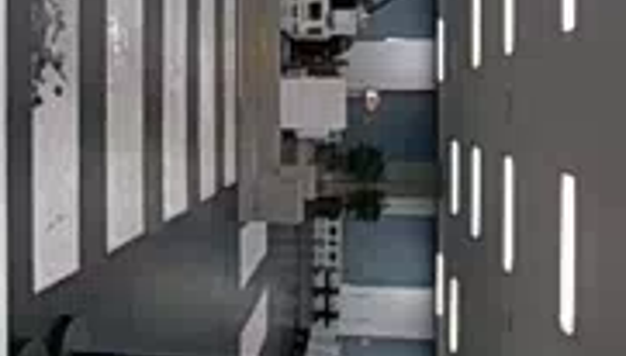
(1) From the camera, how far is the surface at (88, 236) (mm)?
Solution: Roughly 2888 mm from the viewpoint.
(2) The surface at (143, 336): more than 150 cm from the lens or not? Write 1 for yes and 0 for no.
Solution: 1
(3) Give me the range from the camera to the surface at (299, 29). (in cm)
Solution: Roughly 916.9 cm.
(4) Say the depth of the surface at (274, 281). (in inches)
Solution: That's 383.4 in.
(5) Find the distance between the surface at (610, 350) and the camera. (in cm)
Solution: The camera is 544.9 cm from the surface at (610, 350).
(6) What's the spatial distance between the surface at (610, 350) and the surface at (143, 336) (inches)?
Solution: Approximately 128.4 in.
